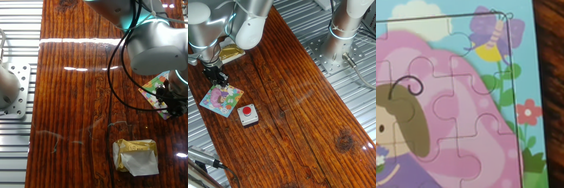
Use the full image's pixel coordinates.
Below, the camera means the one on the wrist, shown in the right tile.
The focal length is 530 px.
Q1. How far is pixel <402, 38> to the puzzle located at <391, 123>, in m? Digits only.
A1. 0.043

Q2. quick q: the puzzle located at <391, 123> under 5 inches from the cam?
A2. no

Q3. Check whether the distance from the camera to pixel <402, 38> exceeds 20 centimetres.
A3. yes

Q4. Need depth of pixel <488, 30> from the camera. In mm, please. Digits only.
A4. 270

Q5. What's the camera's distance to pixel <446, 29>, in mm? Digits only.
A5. 270

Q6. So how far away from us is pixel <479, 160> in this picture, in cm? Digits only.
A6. 26.8

